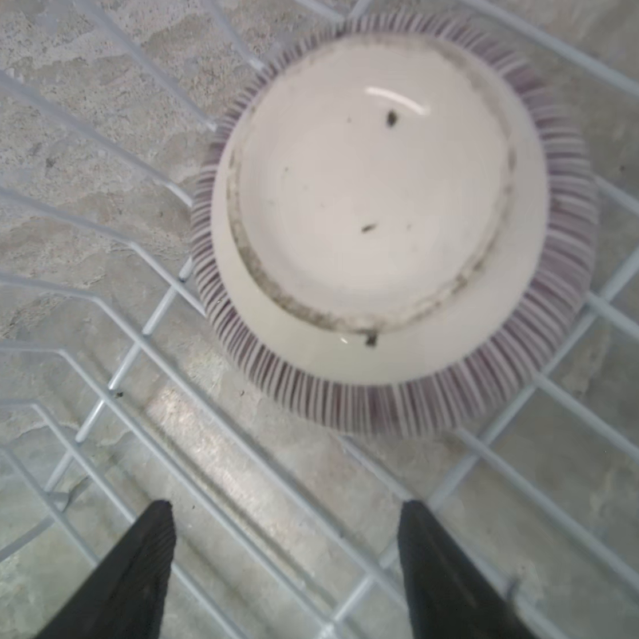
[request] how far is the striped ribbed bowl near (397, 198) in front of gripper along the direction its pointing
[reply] Still 1.1cm.
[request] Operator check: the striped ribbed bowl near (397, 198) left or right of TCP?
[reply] Going by the photo, right.
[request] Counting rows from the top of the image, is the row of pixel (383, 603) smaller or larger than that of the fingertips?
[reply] The row number is larger for pixel (383, 603).
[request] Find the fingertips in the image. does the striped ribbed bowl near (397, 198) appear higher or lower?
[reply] The striped ribbed bowl near (397, 198) is higher in the image.
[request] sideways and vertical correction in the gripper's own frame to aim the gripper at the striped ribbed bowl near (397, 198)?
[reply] Shift 2.2cm to the right and 7.1cm up.
